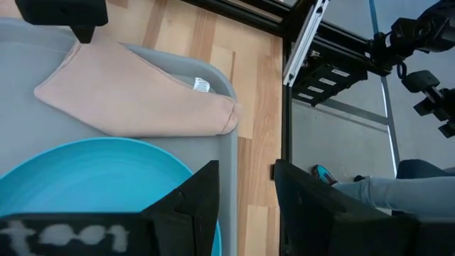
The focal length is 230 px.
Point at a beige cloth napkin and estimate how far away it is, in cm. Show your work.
Location: (106, 87)
Edges: (62, 63), (208, 135)
Span in the image = √((208 − 62)² + (135 − 63)²) = 163 px
Actual span ≈ 21.7 cm
Distance = focal length × actual span / span in the image = 230 × 21.7 / 163 = 30.6 cm
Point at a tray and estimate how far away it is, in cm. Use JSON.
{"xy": [37, 127], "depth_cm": 27.1}
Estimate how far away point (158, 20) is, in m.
0.380
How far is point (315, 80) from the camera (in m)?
0.575
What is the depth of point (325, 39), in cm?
49.6
